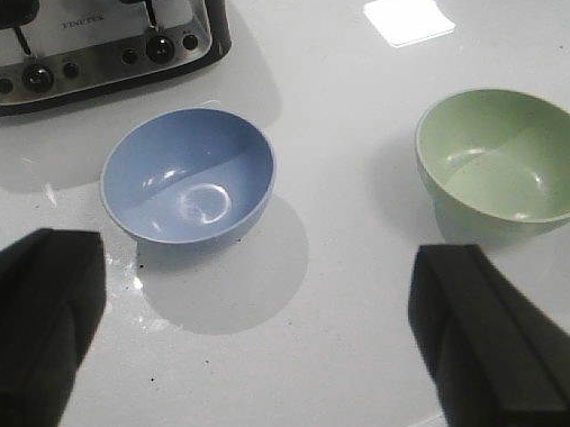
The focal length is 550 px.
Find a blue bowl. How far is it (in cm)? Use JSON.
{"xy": [189, 178], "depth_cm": 47.7}
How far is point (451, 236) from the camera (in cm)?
43.3
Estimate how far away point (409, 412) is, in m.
0.352
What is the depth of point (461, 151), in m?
0.480
